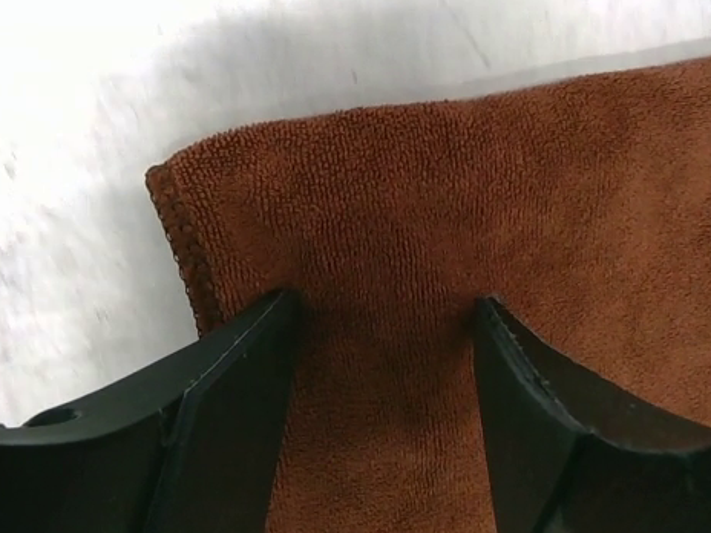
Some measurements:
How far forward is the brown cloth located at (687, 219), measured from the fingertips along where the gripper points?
30 mm
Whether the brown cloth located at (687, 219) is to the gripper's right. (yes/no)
Yes
